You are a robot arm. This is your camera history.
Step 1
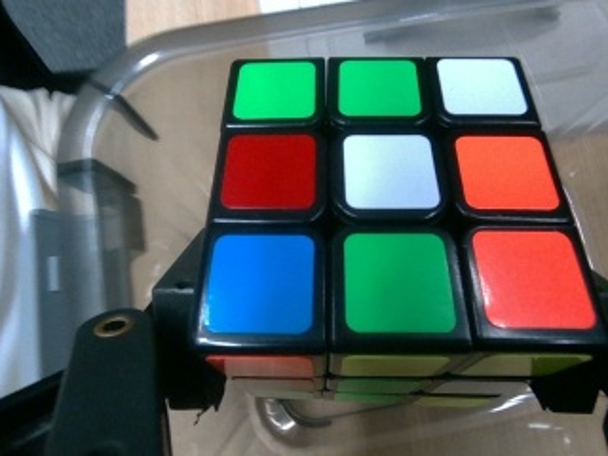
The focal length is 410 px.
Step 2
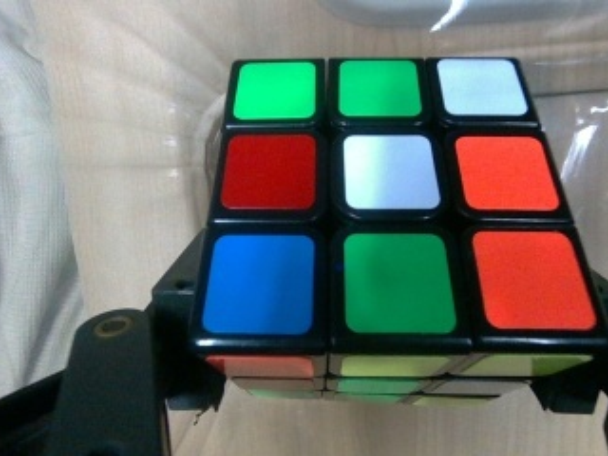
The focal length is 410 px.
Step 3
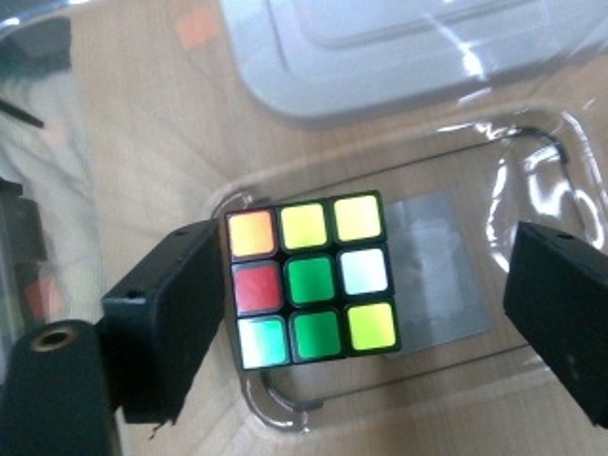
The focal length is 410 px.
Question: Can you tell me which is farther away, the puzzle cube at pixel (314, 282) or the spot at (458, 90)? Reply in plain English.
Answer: The spot at (458, 90) is the farther one.

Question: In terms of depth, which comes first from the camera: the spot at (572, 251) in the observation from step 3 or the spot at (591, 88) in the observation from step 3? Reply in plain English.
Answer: That's the spot at (572, 251) in the observation from step 3.

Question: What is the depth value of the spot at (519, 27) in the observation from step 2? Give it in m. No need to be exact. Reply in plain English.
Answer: About 0.15 metres.

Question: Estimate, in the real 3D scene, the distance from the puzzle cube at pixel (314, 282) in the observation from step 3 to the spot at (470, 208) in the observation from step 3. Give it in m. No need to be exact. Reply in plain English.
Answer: That's roughly 0.10 metres.

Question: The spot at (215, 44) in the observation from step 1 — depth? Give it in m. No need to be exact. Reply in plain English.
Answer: It's about 0.26 metres away.

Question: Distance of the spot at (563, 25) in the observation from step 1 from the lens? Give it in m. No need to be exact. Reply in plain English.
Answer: 0.26 metres or so.

